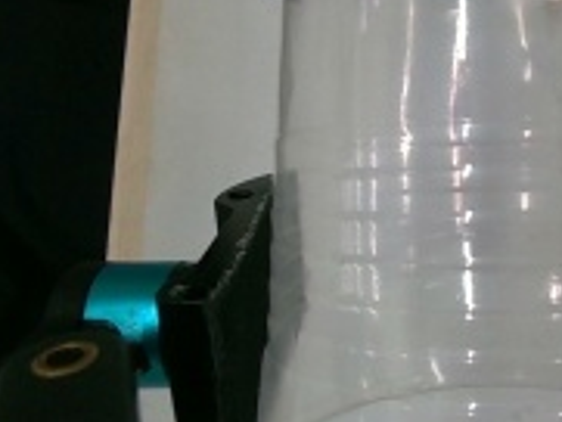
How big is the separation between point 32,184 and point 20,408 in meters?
0.345

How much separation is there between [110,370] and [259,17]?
0.199 metres

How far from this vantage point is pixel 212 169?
0.783ft

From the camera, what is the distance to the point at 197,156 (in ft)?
0.790

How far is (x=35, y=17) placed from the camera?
400 millimetres

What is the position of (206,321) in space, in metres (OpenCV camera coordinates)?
(-0.007, 0.012, 0.075)

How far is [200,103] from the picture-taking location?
245mm

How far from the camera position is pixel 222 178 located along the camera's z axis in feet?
0.778

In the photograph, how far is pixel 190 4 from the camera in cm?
25.4

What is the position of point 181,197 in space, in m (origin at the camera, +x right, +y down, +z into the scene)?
(-0.032, -0.005, 0.239)

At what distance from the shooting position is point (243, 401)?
8.4 centimetres

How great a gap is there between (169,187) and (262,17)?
0.227 ft

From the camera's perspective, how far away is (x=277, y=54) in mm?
243

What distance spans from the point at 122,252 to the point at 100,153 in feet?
0.518

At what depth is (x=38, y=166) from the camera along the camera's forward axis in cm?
39.0

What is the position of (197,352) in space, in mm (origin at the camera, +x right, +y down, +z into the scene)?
(-8, 15, 76)

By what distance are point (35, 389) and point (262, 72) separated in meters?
0.188
